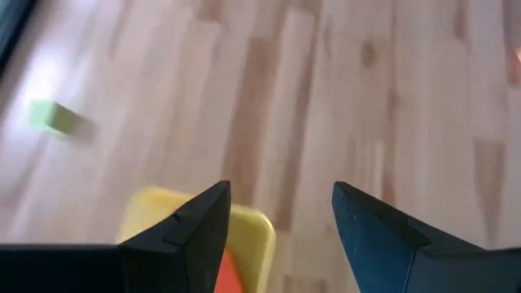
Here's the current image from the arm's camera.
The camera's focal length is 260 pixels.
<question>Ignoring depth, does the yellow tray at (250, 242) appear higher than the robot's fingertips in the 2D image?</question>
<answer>No.</answer>
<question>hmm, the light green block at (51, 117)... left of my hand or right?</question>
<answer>Hmm, left.</answer>
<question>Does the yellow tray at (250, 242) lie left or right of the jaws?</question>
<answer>I'm going with left.</answer>
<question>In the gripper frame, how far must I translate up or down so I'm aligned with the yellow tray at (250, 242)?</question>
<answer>Go 12.9 centimeters down.</answer>
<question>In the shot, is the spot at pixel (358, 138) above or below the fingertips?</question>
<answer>The spot at pixel (358, 138) appears above the fingertips in the shot.</answer>
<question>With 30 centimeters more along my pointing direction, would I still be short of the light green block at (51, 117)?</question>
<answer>no</answer>
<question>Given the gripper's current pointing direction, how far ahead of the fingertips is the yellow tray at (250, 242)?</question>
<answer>12.7 centimeters or so.</answer>
